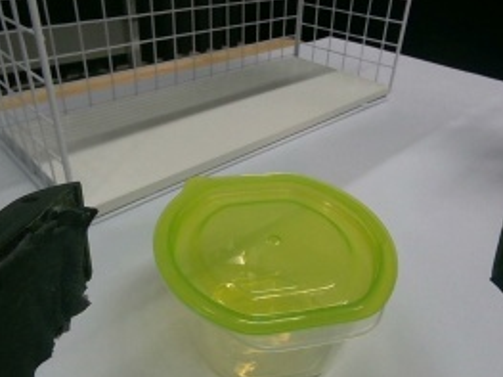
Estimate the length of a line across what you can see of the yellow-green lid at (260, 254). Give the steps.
Physical size: about 10.0 cm
Edges: (155, 260), (392, 247)
Apparent size = sqrt((392 - 155)^2 + (260 - 247)^2) = 237 px
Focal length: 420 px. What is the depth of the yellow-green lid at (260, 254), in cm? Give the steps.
Depth = focal length * physical size / apparent size = 420 * 10.0 / 237 = 17.7 cm
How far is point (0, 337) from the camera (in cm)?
6.2
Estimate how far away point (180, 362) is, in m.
0.196
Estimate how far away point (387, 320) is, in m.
0.224
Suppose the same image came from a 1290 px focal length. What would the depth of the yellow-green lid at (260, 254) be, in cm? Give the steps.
Depth = focal length * physical size / apparent size = 1290 * 10.0 / 237 = 54.4 cm
